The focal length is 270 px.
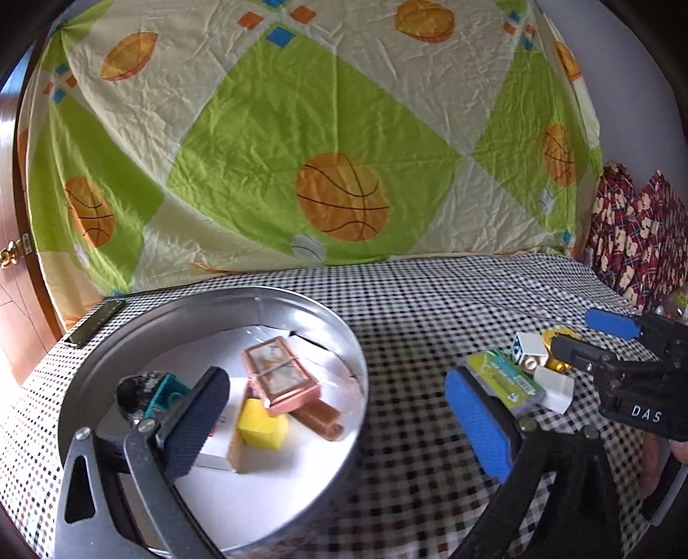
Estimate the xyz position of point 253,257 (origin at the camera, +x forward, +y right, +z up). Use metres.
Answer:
(0.471, -0.155, 0.068)

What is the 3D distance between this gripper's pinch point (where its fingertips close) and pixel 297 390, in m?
0.059

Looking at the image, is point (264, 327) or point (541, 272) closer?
point (264, 327)

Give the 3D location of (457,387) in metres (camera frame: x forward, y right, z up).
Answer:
(0.100, 0.052, -0.040)

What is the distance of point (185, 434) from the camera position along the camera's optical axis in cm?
6.7

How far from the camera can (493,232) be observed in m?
0.476

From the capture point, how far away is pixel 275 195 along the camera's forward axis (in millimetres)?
401

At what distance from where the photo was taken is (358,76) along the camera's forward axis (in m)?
0.318

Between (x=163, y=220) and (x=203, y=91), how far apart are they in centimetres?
24.5

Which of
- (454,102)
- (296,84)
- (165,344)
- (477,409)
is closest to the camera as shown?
(477,409)

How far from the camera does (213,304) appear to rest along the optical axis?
0.935ft

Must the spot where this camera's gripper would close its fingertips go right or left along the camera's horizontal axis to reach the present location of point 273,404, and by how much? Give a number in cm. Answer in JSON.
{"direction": "left", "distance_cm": 4.2}

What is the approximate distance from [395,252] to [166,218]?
0.441m

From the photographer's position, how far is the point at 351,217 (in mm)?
434

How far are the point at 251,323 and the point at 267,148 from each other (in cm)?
27.1

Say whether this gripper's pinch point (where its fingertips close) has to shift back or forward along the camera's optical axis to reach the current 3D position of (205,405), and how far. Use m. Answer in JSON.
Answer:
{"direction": "back", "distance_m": 0.047}

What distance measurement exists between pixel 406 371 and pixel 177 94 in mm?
530

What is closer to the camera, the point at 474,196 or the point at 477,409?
the point at 477,409

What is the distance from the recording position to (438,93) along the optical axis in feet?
1.113

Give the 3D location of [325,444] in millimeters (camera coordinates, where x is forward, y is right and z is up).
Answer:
(172, -8, -111)

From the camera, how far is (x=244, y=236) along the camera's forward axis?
442 millimetres

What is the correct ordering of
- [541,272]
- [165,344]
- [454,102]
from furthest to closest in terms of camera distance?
1. [541,272]
2. [454,102]
3. [165,344]

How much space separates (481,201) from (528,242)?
17.9cm

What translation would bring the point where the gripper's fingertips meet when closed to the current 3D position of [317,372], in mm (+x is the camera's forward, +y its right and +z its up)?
(112, -18, -40)

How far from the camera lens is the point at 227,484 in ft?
0.453

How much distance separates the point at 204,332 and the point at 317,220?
0.255 metres

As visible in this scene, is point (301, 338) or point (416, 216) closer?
point (301, 338)
